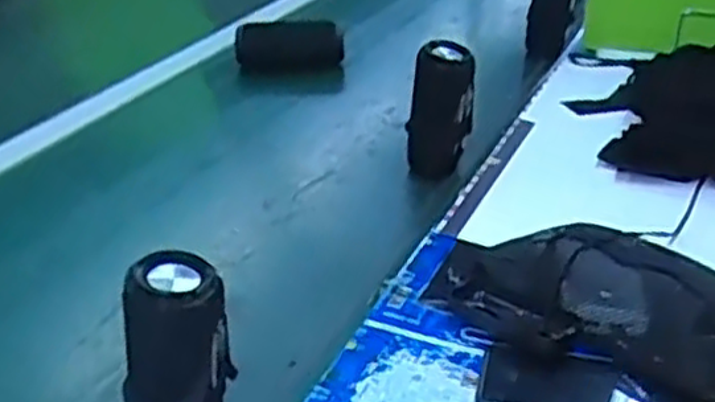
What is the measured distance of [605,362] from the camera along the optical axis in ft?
2.212

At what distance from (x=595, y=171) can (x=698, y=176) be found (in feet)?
0.361

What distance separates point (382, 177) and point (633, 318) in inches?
14.12

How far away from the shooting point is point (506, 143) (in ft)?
3.436

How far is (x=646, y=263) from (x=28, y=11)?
138.7 centimetres

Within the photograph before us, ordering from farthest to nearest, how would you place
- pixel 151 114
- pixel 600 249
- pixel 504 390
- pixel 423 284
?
1. pixel 151 114
2. pixel 423 284
3. pixel 600 249
4. pixel 504 390

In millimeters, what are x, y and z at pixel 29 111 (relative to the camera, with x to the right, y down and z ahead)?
(-580, -157, 1599)

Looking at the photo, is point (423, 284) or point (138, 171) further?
point (138, 171)

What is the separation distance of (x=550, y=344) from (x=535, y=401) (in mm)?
58

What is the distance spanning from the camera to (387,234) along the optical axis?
932mm

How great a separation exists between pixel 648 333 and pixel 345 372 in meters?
0.239

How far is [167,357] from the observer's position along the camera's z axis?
577 mm

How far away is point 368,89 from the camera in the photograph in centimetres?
122.2

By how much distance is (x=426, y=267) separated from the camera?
825 millimetres

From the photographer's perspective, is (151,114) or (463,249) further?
(151,114)

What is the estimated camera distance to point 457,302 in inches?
29.45

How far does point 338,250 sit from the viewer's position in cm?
92.6

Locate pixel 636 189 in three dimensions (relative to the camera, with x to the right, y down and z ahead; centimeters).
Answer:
(31.1, -1.3, 96.9)

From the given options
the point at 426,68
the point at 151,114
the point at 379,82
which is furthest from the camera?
the point at 379,82

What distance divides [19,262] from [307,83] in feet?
1.645

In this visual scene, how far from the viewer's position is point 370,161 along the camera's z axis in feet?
3.345

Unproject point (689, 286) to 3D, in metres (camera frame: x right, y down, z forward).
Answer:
(0.260, 0.067, 0.677)

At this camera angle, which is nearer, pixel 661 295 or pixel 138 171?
pixel 661 295
